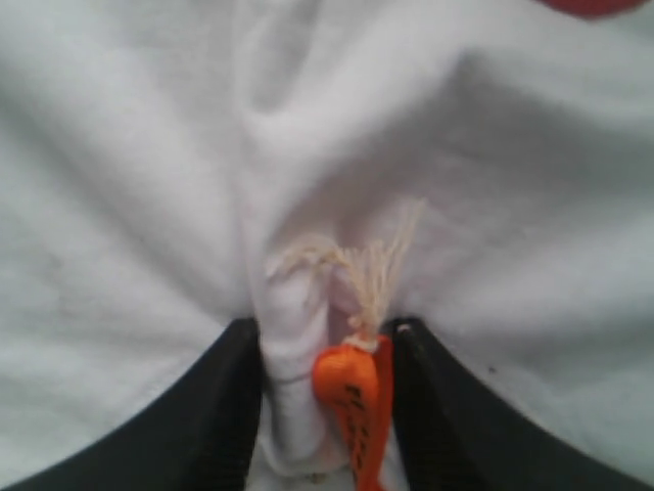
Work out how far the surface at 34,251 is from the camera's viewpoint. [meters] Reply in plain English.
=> The surface at 34,251 sits about 0.117 m away.
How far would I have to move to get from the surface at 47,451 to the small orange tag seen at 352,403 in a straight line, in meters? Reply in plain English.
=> 0.090 m or so.
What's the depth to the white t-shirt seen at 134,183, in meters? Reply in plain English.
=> It's about 0.107 m away.
